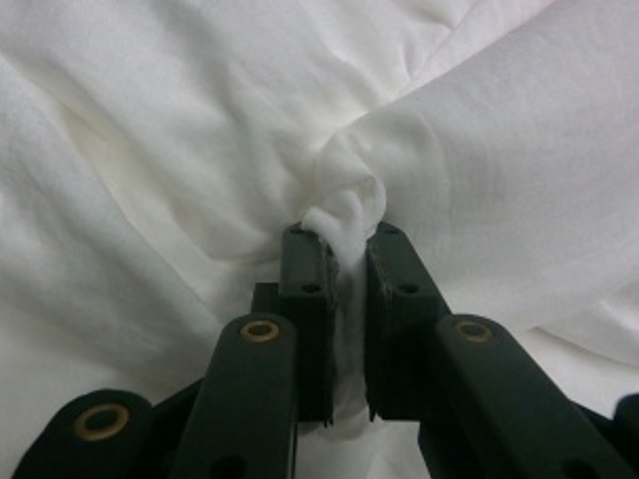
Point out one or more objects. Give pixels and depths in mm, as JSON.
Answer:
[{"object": "white garment", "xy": [346, 216], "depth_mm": 111}]

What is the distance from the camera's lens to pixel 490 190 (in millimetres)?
138

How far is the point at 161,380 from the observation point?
0.107 metres

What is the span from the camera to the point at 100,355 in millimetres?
104

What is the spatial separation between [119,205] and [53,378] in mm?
43

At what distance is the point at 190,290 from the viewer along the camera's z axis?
4.13 inches

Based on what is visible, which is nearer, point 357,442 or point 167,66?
point 357,442

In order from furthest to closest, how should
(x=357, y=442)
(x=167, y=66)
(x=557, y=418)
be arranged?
(x=167, y=66) > (x=357, y=442) > (x=557, y=418)

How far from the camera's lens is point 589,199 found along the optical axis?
150mm

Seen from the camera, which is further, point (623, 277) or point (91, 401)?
point (623, 277)

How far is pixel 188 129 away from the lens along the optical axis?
0.128 meters

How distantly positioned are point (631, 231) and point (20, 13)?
0.191 metres

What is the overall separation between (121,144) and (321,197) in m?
0.056

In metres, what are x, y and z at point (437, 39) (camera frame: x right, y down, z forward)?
(0.042, -0.071, 0.166)

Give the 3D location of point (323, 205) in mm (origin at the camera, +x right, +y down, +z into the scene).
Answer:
(1, -9, 118)

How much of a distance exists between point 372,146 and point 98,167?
75mm

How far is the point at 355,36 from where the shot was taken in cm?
15.0

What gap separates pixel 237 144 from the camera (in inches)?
5.12
